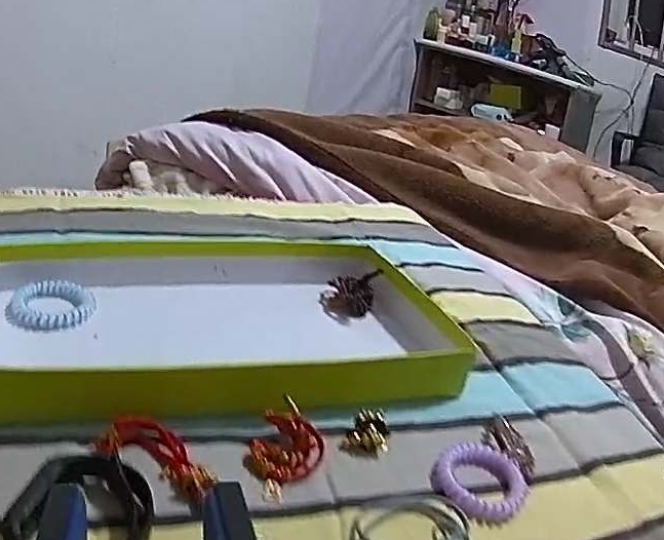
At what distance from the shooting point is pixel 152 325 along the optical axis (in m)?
0.373

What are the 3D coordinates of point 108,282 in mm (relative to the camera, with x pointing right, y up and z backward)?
(-149, -8, -403)

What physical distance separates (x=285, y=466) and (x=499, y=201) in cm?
69.3

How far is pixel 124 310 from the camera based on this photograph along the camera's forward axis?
380 millimetres

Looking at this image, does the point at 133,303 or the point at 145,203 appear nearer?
the point at 133,303

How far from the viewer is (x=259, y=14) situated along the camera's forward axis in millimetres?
1806

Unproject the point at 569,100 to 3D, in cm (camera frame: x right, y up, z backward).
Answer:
(97.2, 66.7, -232.6)

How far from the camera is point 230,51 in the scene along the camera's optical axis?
177.3 cm

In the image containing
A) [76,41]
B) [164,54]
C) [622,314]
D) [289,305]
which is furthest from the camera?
[164,54]

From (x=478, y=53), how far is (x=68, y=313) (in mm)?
2430

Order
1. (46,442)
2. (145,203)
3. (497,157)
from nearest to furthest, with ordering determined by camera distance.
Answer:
1. (46,442)
2. (145,203)
3. (497,157)

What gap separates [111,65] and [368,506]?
1.469 meters

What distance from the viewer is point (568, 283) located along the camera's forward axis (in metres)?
0.742

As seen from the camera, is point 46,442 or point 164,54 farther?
point 164,54

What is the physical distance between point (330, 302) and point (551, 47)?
2238 millimetres

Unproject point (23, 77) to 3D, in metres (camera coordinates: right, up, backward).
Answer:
(-0.691, 0.472, -1.305)

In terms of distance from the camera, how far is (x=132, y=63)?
152.8cm

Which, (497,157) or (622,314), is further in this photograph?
(497,157)

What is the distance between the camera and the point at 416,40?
2.514m

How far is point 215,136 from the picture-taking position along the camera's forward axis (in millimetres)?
860

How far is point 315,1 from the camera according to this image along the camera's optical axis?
1982 mm

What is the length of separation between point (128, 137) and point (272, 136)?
0.213 m

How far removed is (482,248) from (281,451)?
1.860 feet
